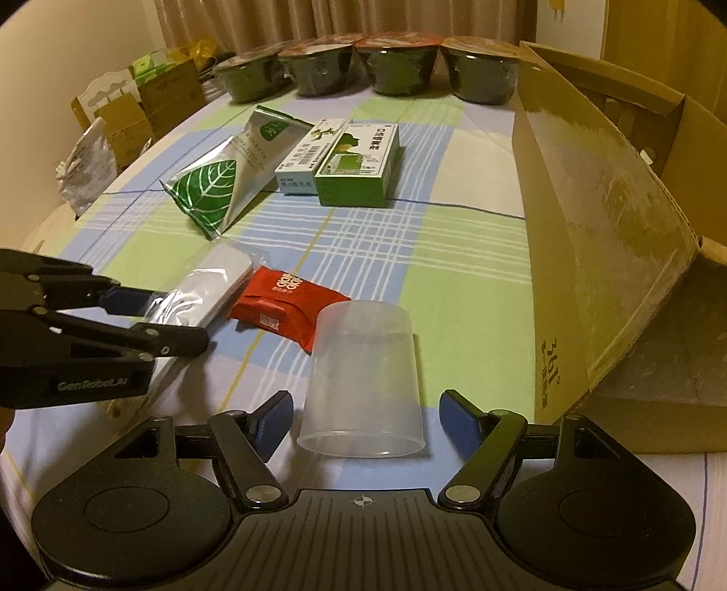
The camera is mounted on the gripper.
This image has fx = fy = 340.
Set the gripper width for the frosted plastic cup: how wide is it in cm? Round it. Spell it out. Four centimetres.
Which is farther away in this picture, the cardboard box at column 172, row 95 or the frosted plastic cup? The cardboard box.
